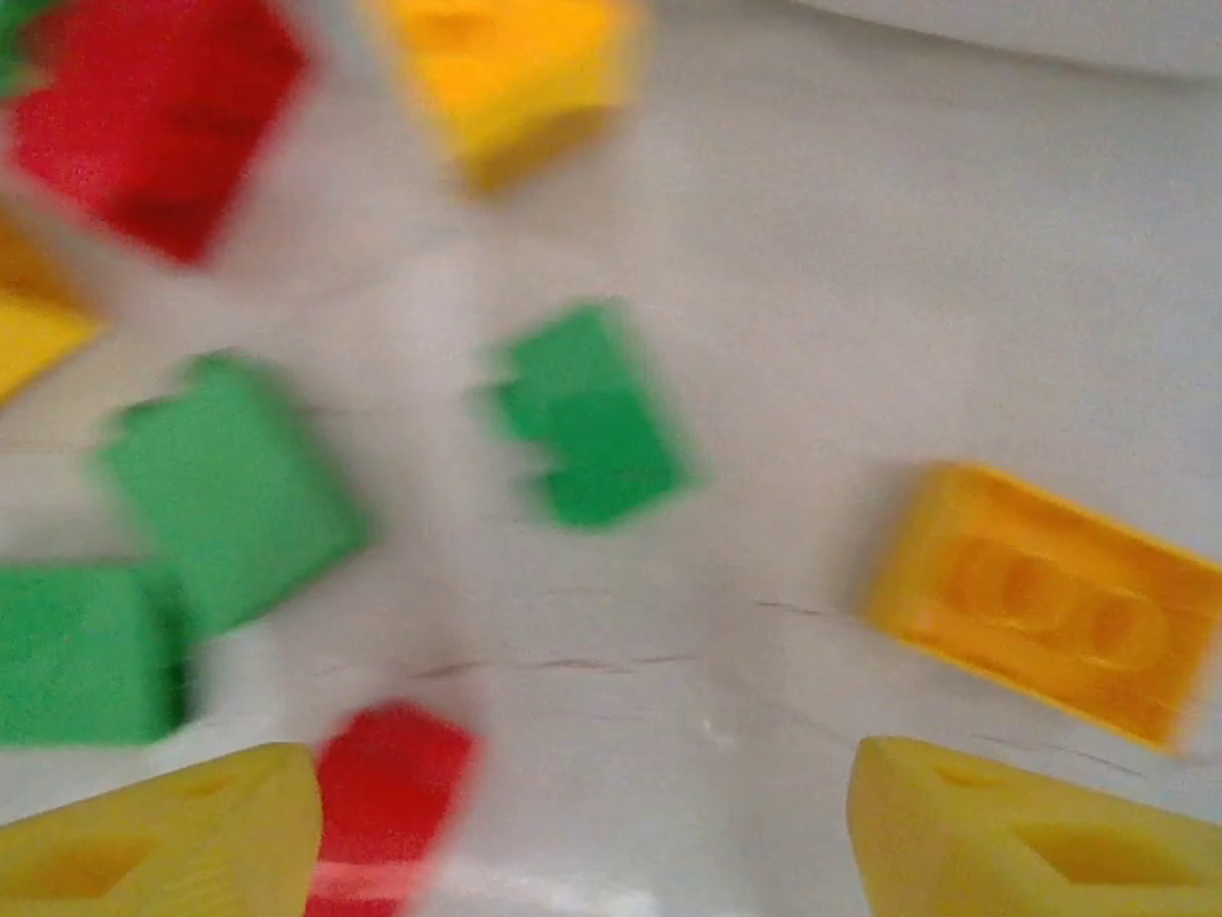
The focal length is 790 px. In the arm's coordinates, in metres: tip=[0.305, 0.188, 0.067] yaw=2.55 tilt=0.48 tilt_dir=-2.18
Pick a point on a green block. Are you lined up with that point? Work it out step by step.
Green block: pixel (228, 483)
Where the gripper would land: (577, 677)
Gap right in the image ≈ -0.059 m
Gap up in the image ≈ 0.038 m
Image right, in the arm's axes = (cos(yaw), sin(yaw)) = (cos(2.55), sin(2.55)) = (-0.830, 0.558)
Image up, in the arm's axes = (-sin(yaw), cos(yaw)) = (-0.558, -0.830)
Move = gap right × image right + gap up × image up = -0.059 × (-0.830, 0.558) + 0.038 × (-0.558, -0.830) = (0.028, -0.064) m
Goal = tip + move = (0.305, 0.188) + (0.028, -0.064) = (0.333, 0.124) m
Length of the move = √(0.028² + (-0.064)²) = 0.070 m
Lined up (within 0.02 m)? 0.070 ≥ 0.02, so no
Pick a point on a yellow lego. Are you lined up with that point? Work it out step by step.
Yellow lego: pixel (1005, 582)
Where the gripper would land: (577, 677)
Gap right in the image ≈ 0.071 m
Gap up in the image ≈ 0.019 m
Image right, in the arm's axes = (cos(yaw), sin(yaw)) = (cos(2.55), sin(2.55)) = (-0.830, 0.558)
Image up, in the arm's axes = (-sin(yaw), cos(yaw)) = (-0.558, -0.830)
Move = gap right × image right + gap up × image up = 0.071 × (-0.830, 0.558) + 0.019 × (-0.558, -0.830) = (-0.070, 0.024) m
Goal = tip + move = (0.305, 0.188) + (-0.070, 0.024) = (0.235, 0.212) m
Length of the move = √((-0.070)² + 0.024²) = 0.074 m
Lined up (within 0.02 m)? 0.074 ≥ 0.02, so no
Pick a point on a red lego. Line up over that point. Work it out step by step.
Red lego: pixel (157, 111)
Where the gripper would land: (577, 677)
Gap right in the image ≈ -0.061 m
Gap up in the image ≈ 0.093 m
Image right, in the arm's axes = (cos(yaw), sin(yaw)) = (cos(2.55), sin(2.55)) = (-0.830, 0.558)
Image up, in the arm's axes = (-sin(yaw), cos(yaw)) = (-0.558, -0.830)
Move = gap right × image right + gap up × image up = -0.061 × (-0.830, 0.558) + 0.093 × (-0.558, -0.830) = (-0.001, -0.111) m
Goal = tip + move = (0.305, 0.188) + (-0.001, -0.111) = (0.304, 0.077) m
Length of the move = √((-0.001)² + (-0.111)²) = 0.111 m
Lined up before the move (within 0.02 m)? 0.111 ≥ 0.02, so no
